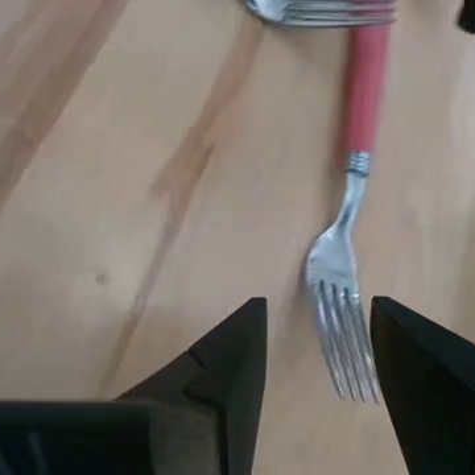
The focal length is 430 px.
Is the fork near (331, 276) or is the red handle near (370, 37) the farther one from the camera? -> the red handle
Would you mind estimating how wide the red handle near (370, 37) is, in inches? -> about 0.6 inches
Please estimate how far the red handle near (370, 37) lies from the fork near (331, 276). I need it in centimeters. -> about 11.5 centimeters
